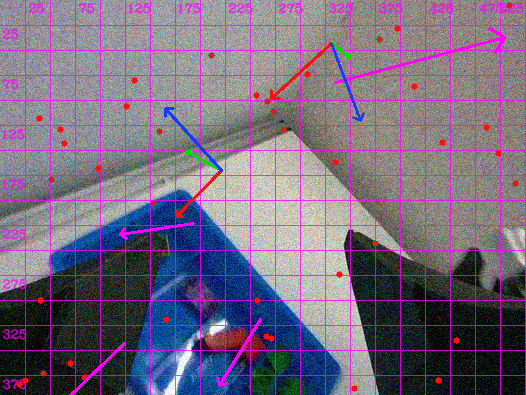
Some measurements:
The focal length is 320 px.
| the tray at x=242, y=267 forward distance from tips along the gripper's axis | 13.8 cm |
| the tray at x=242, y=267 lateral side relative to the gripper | left |
